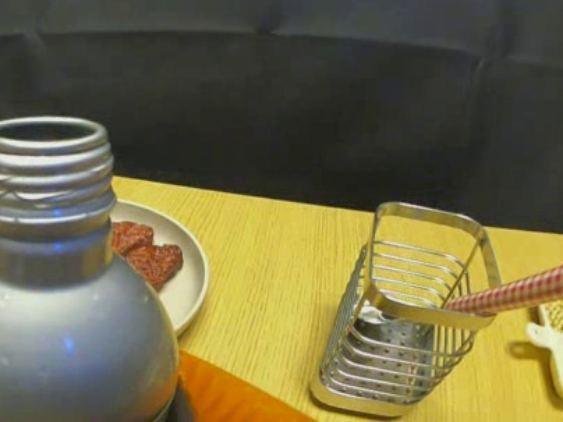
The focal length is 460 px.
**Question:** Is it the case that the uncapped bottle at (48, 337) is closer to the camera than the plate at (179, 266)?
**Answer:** yes

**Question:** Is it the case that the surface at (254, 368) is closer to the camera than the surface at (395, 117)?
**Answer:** yes

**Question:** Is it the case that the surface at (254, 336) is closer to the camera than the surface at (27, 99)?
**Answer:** yes

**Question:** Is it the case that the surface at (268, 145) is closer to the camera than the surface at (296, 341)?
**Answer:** no

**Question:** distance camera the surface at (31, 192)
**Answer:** approx. 7.3 centimetres

